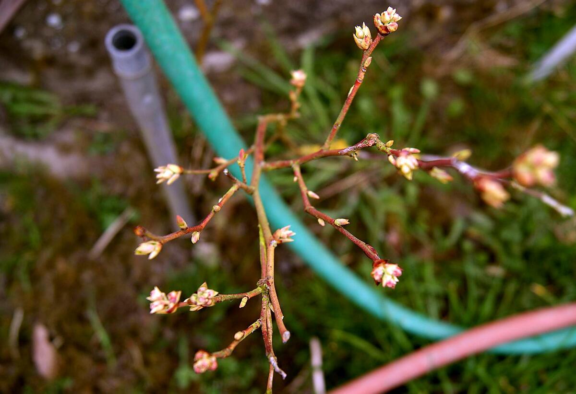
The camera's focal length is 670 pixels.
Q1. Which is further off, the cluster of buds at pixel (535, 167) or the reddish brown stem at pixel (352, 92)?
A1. reddish brown stem

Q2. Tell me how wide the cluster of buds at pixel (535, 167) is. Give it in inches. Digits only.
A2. 0.6

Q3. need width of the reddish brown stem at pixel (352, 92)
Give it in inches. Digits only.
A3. 0.1

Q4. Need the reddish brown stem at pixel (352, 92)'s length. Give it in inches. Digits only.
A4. 2.2

